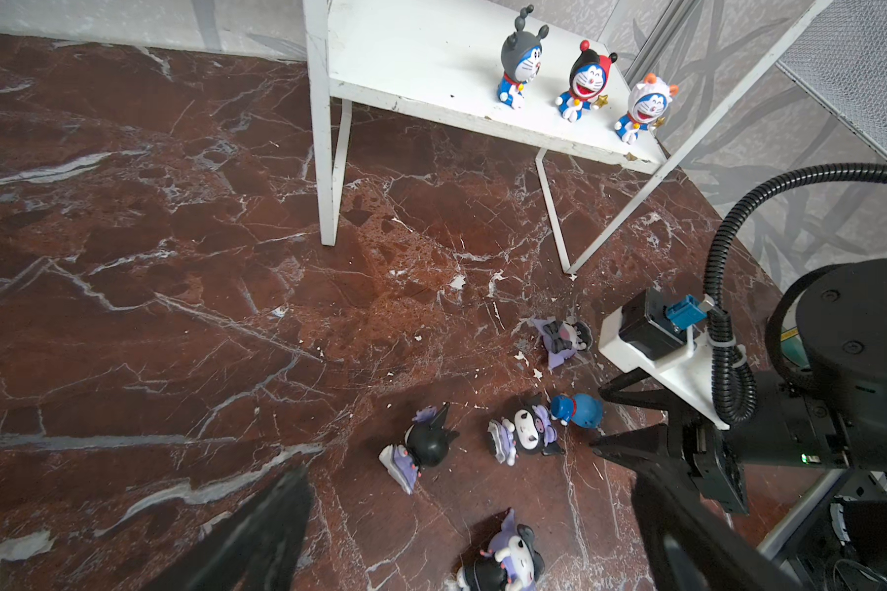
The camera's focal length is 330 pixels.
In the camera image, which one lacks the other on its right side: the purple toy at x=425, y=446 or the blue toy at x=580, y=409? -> The blue toy
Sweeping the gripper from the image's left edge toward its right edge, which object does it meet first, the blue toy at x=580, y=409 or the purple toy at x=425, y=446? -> The purple toy
